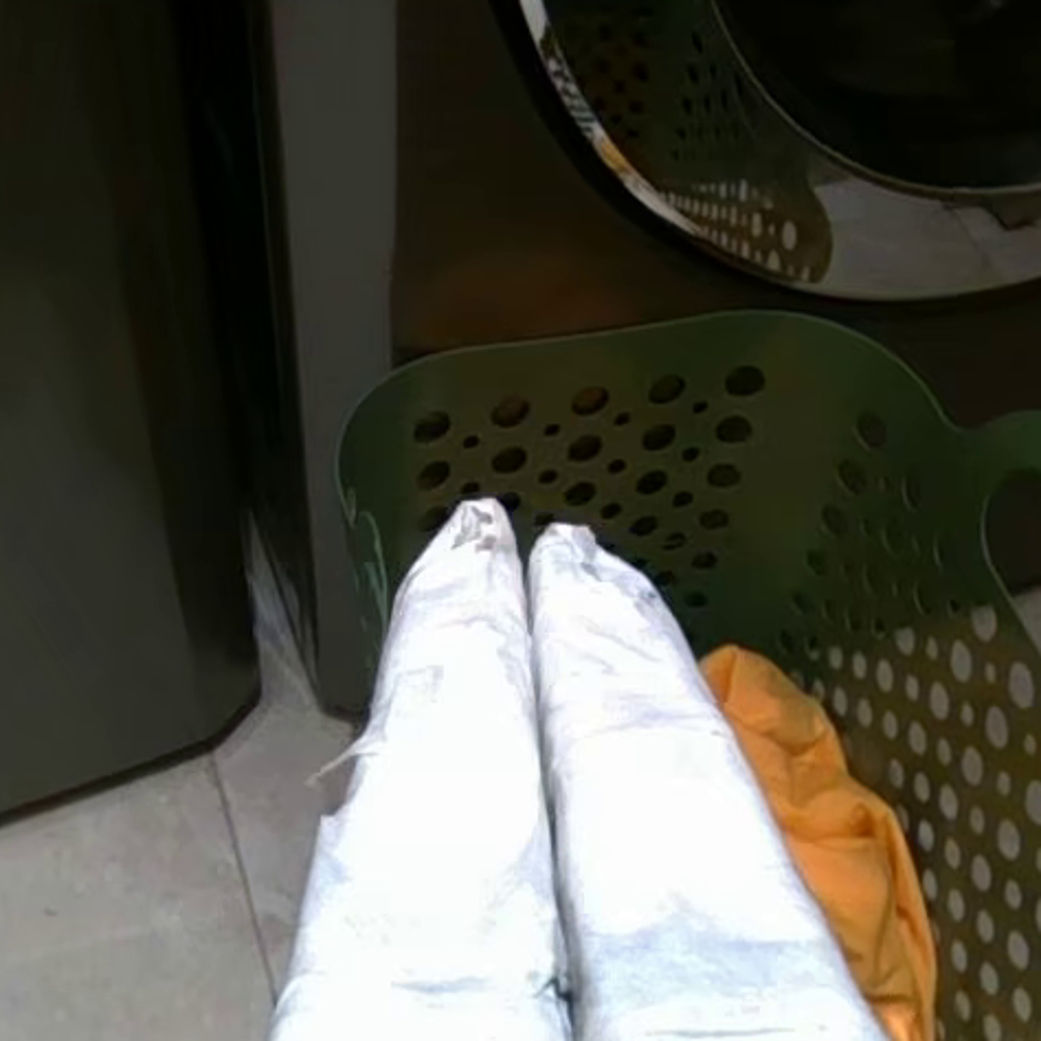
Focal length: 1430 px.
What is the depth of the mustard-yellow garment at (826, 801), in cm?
69.1
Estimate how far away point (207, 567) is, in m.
0.76
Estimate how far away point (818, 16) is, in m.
0.57
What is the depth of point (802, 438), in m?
0.71
